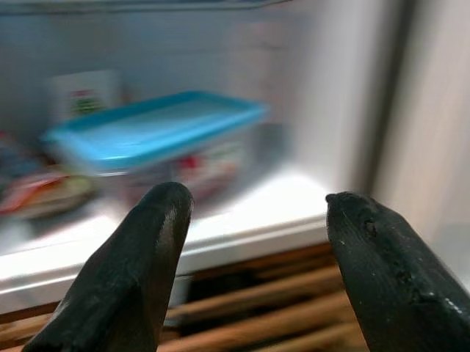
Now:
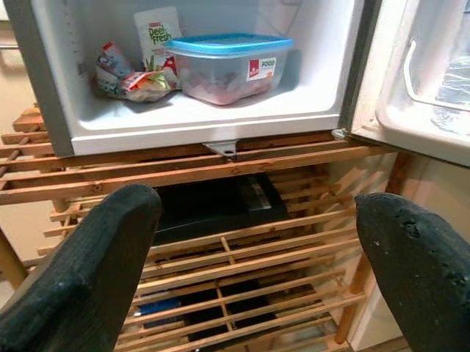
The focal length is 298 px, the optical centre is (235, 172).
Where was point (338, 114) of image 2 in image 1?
hidden
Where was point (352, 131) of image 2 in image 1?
hidden
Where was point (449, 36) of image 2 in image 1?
out of view
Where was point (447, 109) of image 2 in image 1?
out of view
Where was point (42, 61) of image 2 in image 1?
out of view
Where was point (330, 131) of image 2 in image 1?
hidden
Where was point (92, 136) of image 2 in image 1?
out of view
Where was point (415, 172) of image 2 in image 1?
out of view
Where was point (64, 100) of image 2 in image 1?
out of view
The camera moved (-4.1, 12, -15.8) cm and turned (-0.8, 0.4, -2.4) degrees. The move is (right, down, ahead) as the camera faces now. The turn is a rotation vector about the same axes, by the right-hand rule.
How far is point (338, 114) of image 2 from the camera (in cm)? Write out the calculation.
Match in image 1: hidden, so can't triangulate
Estimated depth ≈ 43.5 cm
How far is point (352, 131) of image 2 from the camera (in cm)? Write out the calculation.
Match in image 1: hidden, so can't triangulate
Estimated depth ≈ 40.2 cm
